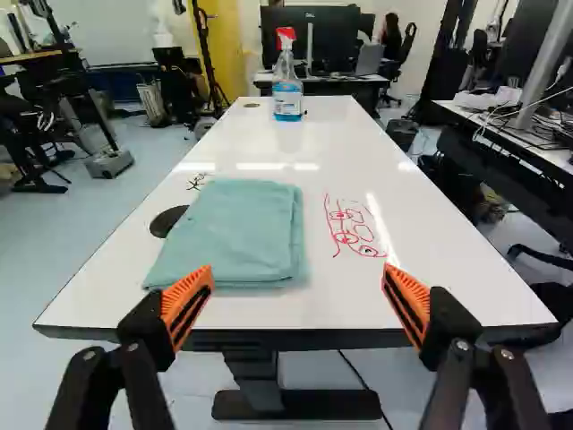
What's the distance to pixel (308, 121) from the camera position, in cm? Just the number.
75.9
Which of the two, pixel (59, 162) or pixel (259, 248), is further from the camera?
pixel (59, 162)
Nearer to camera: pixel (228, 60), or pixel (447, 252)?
pixel (447, 252)
